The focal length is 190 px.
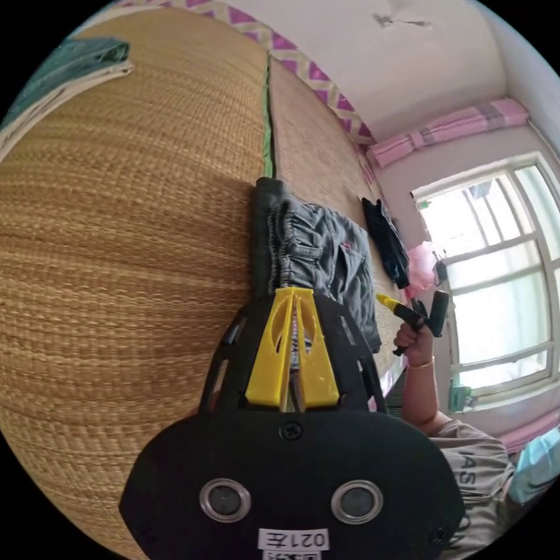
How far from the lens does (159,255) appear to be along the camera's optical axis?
179 millimetres

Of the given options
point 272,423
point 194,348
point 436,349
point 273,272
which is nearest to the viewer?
point 272,423

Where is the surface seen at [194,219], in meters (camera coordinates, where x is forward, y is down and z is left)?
(0.219, -0.076, 0.109)

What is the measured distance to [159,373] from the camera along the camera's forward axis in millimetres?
148

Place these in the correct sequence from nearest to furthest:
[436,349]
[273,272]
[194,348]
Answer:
[194,348], [273,272], [436,349]

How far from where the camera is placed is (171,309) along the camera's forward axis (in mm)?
176

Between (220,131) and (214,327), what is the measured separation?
34.5 cm

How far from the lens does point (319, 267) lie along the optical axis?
298 millimetres

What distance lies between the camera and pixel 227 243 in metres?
0.252

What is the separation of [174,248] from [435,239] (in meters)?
2.273

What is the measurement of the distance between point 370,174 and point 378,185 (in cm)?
33.1

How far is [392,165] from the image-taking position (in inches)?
68.00

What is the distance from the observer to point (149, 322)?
0.512 feet

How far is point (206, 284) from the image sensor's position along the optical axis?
214 millimetres

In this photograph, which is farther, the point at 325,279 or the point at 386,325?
the point at 386,325

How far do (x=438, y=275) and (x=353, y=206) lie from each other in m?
1.423

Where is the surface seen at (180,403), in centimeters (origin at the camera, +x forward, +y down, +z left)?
(15.0, 12.2, 10.4)

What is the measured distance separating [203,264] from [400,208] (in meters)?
2.189

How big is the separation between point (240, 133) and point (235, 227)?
0.781ft

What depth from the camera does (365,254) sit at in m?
0.478

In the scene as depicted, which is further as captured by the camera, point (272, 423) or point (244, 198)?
point (244, 198)

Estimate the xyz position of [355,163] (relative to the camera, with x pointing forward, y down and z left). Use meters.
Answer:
(1.200, -0.900, -0.551)
